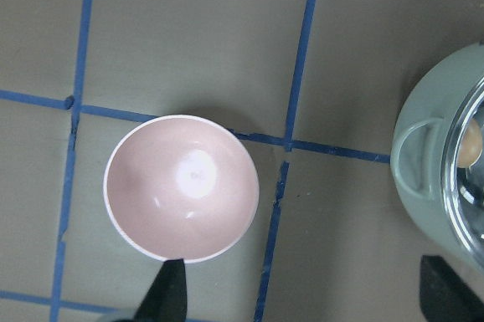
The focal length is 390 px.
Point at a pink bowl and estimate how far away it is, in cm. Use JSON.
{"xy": [181, 181], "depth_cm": 43.4}
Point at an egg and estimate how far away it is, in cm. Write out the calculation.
Pixel: (470, 150)
Edges: (465, 167), (478, 125)
Size in pixels = sqrt((478 - 465)^2 + (167 - 125)^2) = 44 px
Actual size: about 4.3 cm
Distance from the camera = focal length * actual size / size in pixels = 390 * 4.3 / 44 = 38.1 cm
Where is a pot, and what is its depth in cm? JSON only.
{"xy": [475, 209], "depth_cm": 40.7}
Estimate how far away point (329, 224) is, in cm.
45.4
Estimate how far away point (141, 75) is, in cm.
42.9
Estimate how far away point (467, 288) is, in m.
0.12
